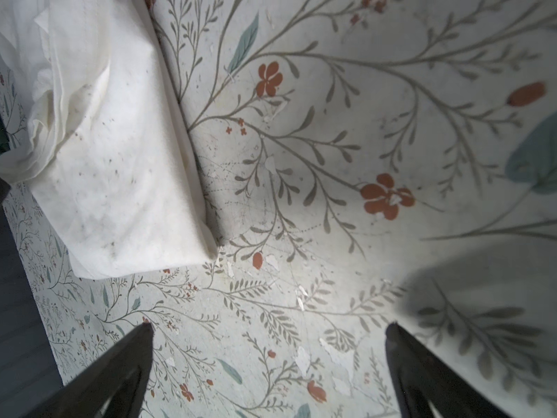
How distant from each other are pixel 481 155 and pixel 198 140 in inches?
5.54

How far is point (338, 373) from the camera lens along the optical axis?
131mm

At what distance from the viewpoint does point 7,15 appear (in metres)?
0.231

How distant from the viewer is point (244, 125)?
0.128m

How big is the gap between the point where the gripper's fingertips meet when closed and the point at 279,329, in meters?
0.056

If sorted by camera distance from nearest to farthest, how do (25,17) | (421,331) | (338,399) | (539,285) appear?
(539,285), (421,331), (338,399), (25,17)

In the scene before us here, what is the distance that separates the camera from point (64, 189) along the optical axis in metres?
0.232

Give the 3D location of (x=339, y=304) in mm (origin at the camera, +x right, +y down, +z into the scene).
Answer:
(31, 45, 122)

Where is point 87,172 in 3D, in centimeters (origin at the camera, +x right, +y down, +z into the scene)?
(-17.8, -3.2, 21.0)

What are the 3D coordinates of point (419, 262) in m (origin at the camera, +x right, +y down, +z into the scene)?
(0.058, 0.020, 0.099)

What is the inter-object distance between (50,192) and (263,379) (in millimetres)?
276

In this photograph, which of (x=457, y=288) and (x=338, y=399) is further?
(x=338, y=399)

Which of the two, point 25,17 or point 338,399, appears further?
point 25,17

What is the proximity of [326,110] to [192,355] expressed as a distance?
0.215 metres

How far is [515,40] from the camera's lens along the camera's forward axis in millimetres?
72

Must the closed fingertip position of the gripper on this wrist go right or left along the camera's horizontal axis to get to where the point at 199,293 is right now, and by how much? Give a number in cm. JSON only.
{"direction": "left", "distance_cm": 5.7}

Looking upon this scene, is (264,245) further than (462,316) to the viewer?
Yes

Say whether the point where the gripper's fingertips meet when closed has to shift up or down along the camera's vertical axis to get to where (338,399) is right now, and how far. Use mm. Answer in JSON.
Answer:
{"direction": "down", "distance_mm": 51}

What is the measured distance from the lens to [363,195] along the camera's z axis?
0.104 meters

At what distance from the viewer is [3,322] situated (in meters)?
0.505

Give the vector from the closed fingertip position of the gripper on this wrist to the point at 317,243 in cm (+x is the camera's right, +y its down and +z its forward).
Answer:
(2.4, -3.2, 2.6)

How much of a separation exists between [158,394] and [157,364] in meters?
0.043

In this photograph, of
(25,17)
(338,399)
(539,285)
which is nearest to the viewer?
(539,285)

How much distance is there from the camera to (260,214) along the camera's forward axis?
0.136 metres

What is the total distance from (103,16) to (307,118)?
0.475 ft

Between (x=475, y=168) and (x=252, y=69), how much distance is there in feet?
0.341

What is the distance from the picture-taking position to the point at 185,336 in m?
0.206
